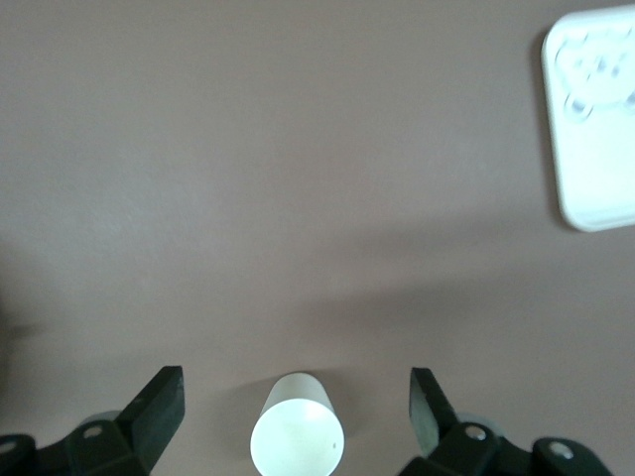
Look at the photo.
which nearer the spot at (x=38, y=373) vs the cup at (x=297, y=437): The cup at (x=297, y=437)
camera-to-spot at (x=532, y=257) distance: 0.411m
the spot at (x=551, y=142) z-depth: 0.407m
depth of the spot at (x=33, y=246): 0.366m
